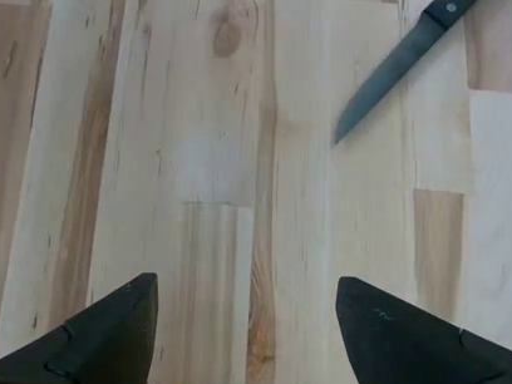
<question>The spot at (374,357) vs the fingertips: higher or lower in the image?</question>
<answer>lower</answer>
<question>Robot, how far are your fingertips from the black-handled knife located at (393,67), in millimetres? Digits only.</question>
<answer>213</answer>
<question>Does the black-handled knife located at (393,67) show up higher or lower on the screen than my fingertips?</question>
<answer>higher</answer>
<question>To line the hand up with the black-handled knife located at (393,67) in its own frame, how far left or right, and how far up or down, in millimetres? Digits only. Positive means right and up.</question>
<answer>103, 65</answer>
